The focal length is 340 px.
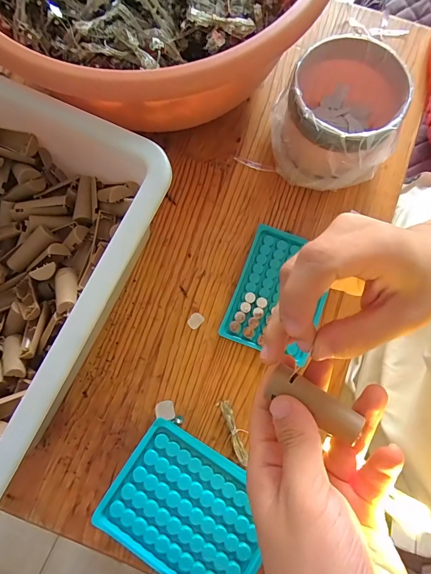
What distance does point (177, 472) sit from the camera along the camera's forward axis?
28.9 cm

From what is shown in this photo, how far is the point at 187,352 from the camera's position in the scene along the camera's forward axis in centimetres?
36.1

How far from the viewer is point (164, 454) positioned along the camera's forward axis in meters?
0.292

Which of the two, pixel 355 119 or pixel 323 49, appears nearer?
pixel 323 49

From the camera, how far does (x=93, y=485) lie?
13.21 inches

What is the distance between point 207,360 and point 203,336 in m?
0.025

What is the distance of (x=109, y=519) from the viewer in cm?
28.0

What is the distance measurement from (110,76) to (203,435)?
1.080ft

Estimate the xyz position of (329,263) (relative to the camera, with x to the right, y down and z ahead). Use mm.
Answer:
(47, -10, 141)

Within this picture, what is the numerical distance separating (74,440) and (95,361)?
8.0 centimetres

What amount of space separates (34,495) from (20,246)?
24.3 cm

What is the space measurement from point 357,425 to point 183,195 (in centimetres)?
30.7

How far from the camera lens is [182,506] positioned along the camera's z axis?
282mm

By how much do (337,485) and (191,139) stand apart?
0.376 m

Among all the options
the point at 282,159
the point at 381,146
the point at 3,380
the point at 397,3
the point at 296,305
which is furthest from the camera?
the point at 397,3

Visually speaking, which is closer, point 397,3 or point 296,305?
point 296,305

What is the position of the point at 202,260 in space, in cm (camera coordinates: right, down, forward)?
(-1.5, -3.0, 38.1)

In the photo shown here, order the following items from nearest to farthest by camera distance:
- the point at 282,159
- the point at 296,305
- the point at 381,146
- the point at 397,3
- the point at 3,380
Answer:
the point at 296,305 → the point at 3,380 → the point at 381,146 → the point at 282,159 → the point at 397,3

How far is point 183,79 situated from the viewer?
0.874 feet

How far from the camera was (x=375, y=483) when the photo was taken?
0.535 feet

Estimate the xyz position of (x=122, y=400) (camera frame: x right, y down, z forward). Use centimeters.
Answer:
(-9.6, 11.7, 35.1)

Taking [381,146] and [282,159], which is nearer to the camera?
[381,146]

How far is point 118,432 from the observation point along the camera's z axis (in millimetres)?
345
